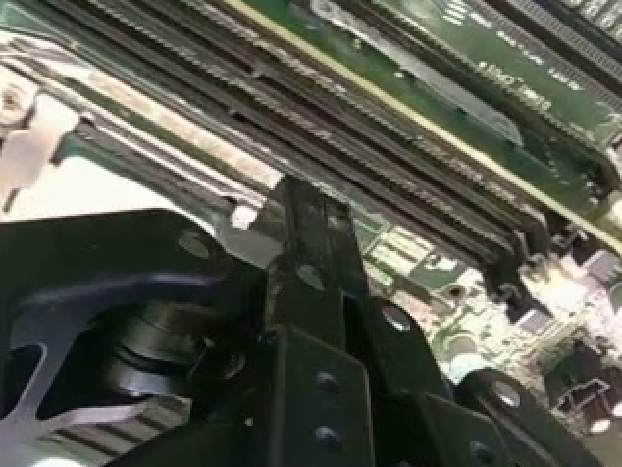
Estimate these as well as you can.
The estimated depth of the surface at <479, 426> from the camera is 9.9cm.
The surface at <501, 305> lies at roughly 20.1cm from the camera.
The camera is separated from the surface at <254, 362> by 9.9cm.
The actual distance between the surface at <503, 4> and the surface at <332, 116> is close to 4.1cm.
